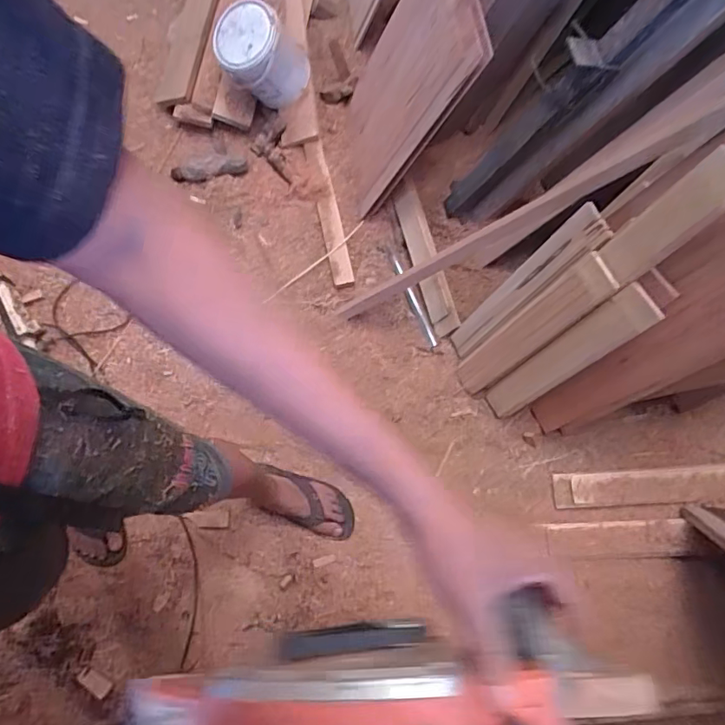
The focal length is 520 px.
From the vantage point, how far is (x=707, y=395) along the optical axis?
4.046ft

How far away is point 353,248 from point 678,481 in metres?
0.999

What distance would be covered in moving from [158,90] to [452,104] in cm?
105.2

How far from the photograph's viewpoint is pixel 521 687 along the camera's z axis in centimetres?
30.9

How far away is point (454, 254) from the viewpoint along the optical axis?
1.151 m

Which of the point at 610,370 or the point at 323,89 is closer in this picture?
the point at 610,370

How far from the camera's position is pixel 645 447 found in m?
1.305

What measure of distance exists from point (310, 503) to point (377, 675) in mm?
947

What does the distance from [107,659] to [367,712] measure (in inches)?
46.92

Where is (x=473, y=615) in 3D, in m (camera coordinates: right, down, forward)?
(0.066, 0.150, 0.311)

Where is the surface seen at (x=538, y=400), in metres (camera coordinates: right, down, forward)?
(0.397, 0.085, 1.185)

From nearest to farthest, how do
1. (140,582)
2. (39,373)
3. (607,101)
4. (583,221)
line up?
(39,373) < (583,221) < (607,101) < (140,582)

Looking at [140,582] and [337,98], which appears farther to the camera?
[337,98]

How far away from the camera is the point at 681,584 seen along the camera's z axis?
3.876 feet

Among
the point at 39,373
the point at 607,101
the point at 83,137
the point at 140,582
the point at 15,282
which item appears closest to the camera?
the point at 83,137

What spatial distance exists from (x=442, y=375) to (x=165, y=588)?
0.839 m

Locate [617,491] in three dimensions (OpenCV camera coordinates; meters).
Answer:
(0.606, 0.306, 1.248)

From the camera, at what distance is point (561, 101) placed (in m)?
1.129

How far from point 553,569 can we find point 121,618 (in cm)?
123.0

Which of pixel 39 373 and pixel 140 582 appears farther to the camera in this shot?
pixel 140 582

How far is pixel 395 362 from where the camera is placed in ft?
4.517

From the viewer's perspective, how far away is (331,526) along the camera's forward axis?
1243mm

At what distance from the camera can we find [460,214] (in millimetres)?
1485
